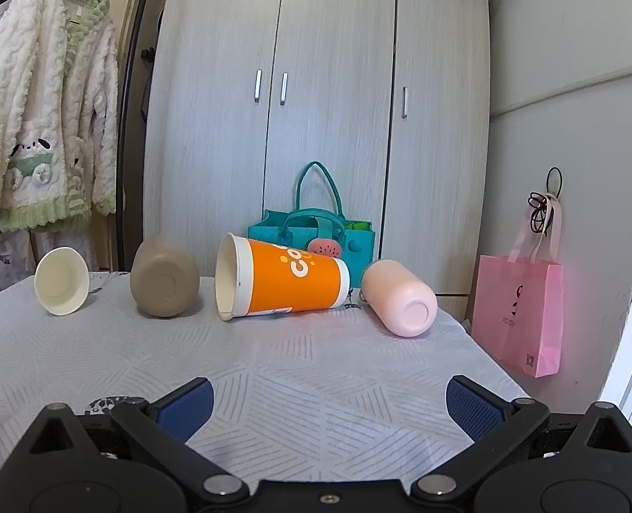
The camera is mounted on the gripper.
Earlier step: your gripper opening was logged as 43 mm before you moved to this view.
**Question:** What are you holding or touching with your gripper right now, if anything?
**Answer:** I am not holding or touching anything with my gripper.

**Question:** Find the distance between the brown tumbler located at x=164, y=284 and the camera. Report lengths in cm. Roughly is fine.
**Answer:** 33 cm

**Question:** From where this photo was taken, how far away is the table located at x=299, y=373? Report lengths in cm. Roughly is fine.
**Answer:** 27 cm

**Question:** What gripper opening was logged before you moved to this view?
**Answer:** The logged gripper opening was 43 mm.

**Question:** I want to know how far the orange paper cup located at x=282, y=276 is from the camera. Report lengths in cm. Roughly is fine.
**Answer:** 35 cm

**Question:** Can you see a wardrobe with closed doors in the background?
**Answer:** Yes, there is a wardrobe with closed doors in the background.

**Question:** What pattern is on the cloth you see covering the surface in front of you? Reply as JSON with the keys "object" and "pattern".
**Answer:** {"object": "cloth", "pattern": "groups of short parallel lines at different angles"}

